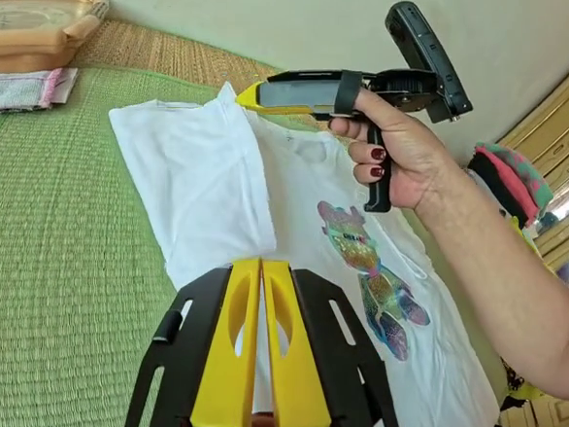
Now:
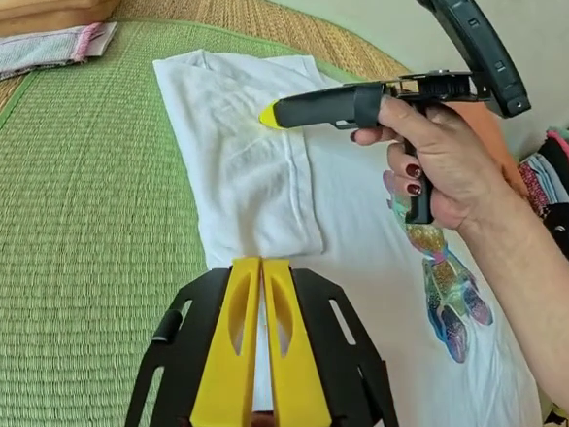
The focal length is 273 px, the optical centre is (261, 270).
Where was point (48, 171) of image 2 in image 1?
[24, 213]
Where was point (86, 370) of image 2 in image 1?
[75, 390]
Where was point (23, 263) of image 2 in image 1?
[8, 297]
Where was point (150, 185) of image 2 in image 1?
[117, 225]
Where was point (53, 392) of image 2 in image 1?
[47, 413]
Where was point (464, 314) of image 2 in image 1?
[401, 318]
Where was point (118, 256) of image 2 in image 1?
[95, 289]
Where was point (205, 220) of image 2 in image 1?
[166, 253]
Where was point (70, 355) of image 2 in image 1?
[59, 378]
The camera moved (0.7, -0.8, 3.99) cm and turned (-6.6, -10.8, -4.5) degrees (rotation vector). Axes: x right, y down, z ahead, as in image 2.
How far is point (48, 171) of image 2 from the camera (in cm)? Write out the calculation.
Same point in image 1: (24, 213)
Lens distortion: too large to triangulate
Estimated depth ≈ 17.6 cm
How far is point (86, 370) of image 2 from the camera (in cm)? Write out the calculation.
Same point in image 1: (75, 390)
Lens distortion: too large to triangulate
Estimated depth ≈ 14.9 cm
